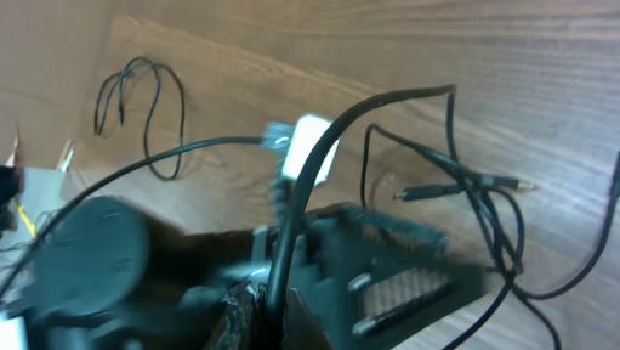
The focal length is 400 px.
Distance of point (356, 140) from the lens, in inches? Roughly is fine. Approx. 18 inches.
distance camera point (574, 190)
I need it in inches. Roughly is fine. Approx. 14 inches.
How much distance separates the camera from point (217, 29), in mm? Approx. 608 millimetres.
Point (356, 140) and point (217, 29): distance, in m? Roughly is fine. Approx. 0.31 metres.
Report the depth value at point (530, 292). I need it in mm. Approx. 356 millimetres.
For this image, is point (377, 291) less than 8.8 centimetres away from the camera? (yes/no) No.
